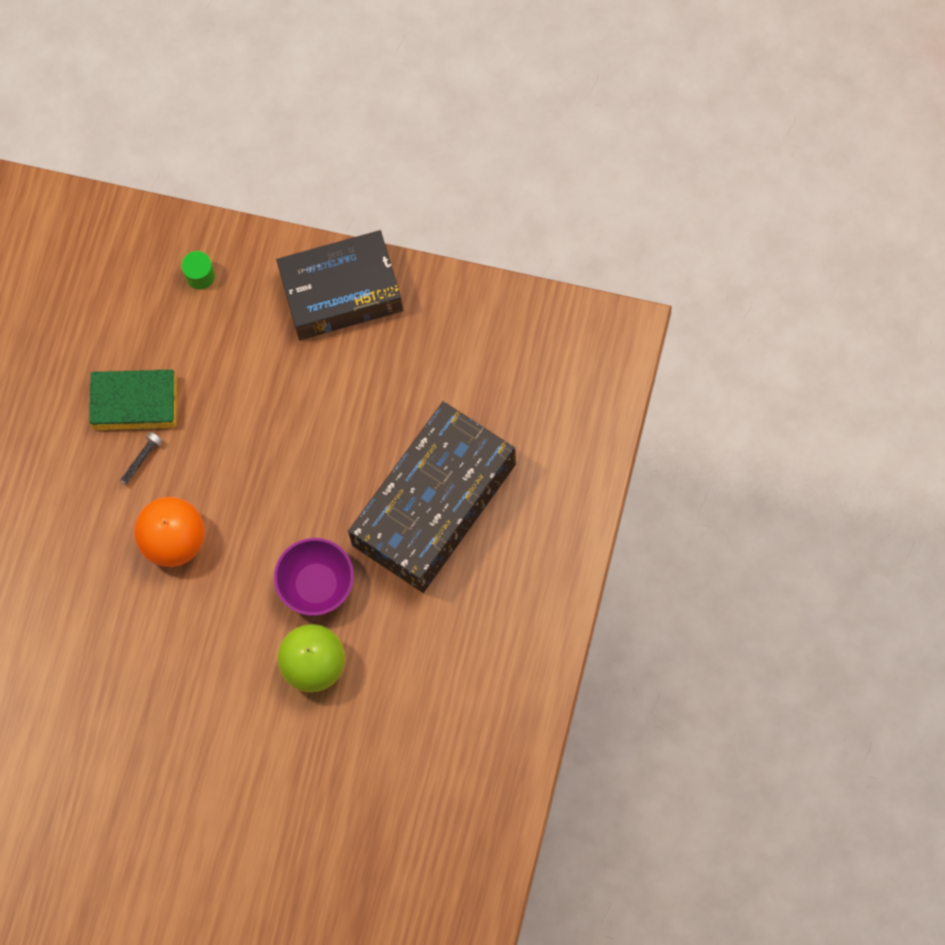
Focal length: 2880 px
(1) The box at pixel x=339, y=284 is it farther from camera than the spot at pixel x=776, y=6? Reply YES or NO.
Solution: NO
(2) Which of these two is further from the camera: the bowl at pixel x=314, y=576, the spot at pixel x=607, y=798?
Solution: The spot at pixel x=607, y=798
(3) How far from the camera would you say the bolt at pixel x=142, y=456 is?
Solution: 3.10 m
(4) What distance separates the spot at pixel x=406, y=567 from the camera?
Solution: 3.00 m
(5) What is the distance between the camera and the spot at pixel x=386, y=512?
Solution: 3.02 m
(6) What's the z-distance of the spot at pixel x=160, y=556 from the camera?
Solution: 3.02 m
